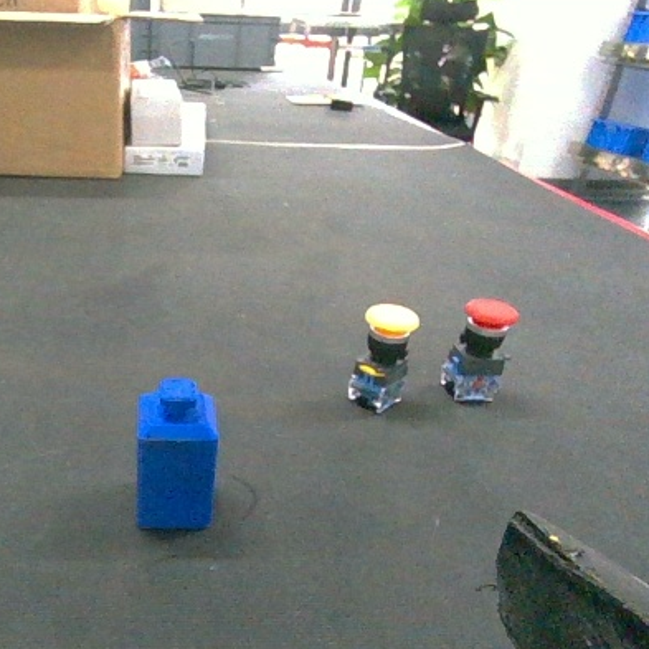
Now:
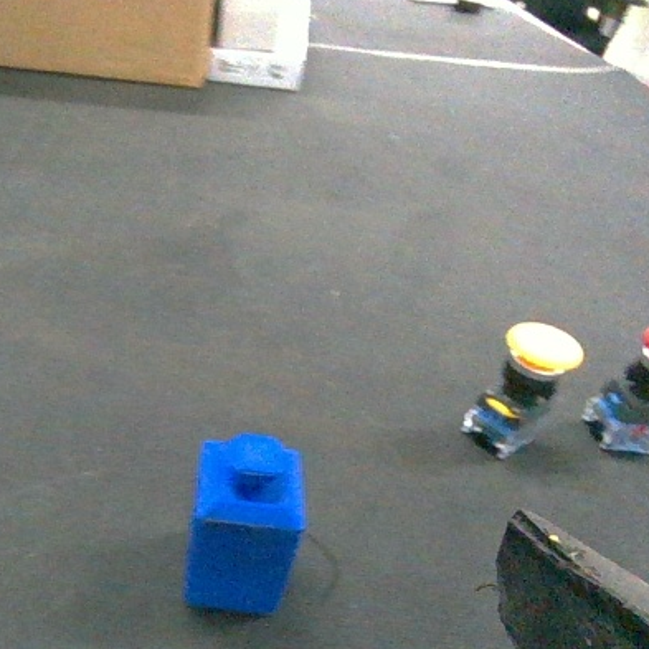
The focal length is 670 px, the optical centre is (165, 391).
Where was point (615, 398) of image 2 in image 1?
[456, 359]
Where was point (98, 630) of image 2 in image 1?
[71, 550]
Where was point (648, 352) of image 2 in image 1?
[470, 319]
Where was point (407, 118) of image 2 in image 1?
[295, 189]
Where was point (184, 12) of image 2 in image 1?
[98, 117]
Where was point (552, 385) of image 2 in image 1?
[404, 347]
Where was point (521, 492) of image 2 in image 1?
[395, 435]
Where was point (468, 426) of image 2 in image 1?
[351, 394]
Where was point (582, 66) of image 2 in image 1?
[437, 145]
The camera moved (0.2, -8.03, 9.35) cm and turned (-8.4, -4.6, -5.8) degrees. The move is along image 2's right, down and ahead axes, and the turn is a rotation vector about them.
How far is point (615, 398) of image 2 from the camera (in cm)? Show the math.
Same point in image 1: (456, 359)
Lens distortion: small
With the camera's turn undone = (456, 359) rotated by (8.4, 4.6, 5.8) degrees = (534, 290)
Shift in y = 290 - 398 = -108 px
Pixels from centre = 290 - 391 = -101 px
Depth = (focal length * move down - pixels from centre * move ahead) / shift = (670 * (-8.03) - (-101) * 9.35) / (-108) = (-5380.1 - (-944.35)) / (-108) = -4435.75 / (-108) = 41.1 cm
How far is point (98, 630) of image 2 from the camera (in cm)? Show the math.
Same point in image 1: (71, 550)
Lens distortion: small
With the camera's turn undone = (71, 550) rotated by (8.4, 4.6, 5.8) degrees = (117, 441)
Shift in y = 441 - 630 = -189 px
Pixels from centre = 441 - 391 = 50 px
Depth = (focal length * move down - pixels from centre * move ahead) / shift = (670 * (-8.03) - 50 * 9.35) / (-189) = (-5380.1 - 467.5) / (-189) = -5847.6 / (-189) = 30.9 cm
